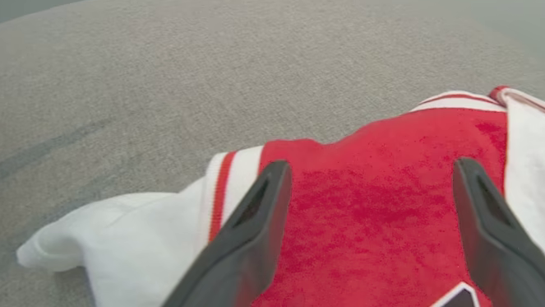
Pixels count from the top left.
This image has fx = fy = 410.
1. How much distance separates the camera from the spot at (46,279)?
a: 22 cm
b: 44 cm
a: 22 cm
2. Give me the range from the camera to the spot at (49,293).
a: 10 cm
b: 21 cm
b: 21 cm
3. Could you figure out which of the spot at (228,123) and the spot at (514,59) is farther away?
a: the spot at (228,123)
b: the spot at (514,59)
b: the spot at (514,59)
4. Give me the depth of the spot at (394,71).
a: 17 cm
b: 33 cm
b: 33 cm
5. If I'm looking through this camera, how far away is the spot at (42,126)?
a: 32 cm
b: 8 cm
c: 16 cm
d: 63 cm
a: 32 cm
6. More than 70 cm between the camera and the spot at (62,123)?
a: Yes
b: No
b: No
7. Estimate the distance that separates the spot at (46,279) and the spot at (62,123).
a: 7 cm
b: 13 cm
b: 13 cm
